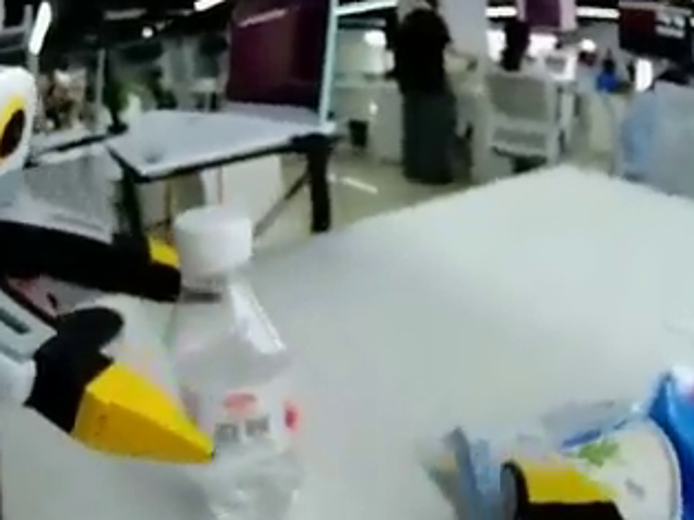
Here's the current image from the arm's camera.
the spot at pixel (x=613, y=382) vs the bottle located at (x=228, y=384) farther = spot at pixel (x=613, y=382)
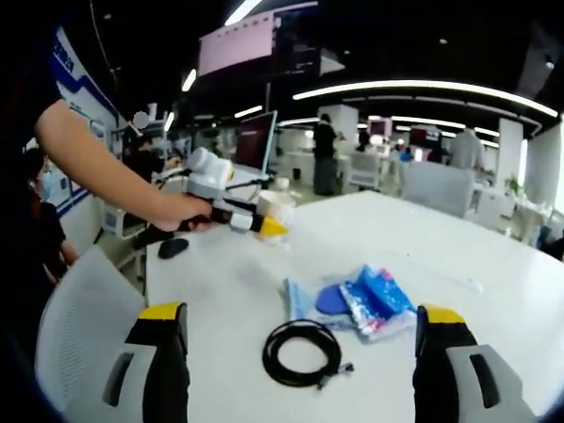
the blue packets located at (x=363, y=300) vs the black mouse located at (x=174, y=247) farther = black mouse
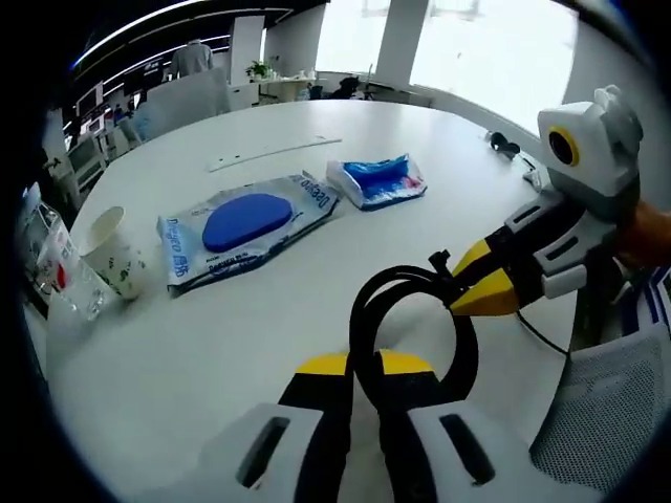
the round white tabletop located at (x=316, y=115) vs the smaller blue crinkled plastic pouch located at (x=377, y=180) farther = round white tabletop
